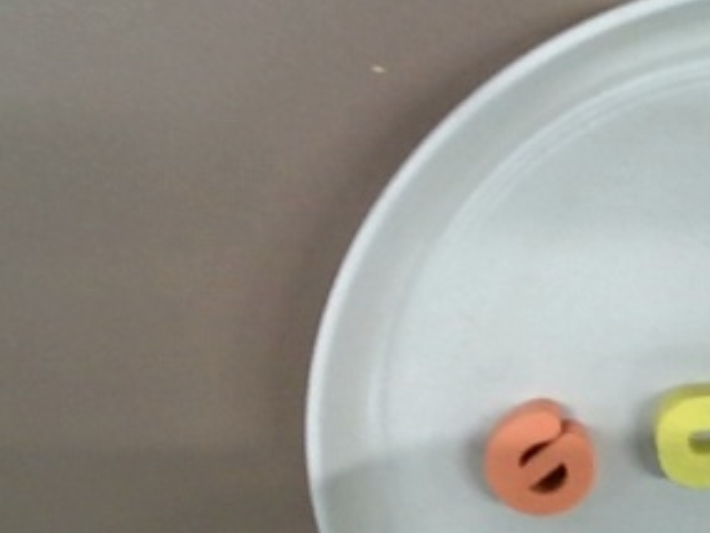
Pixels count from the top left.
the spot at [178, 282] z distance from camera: 23cm
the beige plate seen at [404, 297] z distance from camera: 21cm
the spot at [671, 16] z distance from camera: 18cm
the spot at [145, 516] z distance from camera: 25cm
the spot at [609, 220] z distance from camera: 21cm
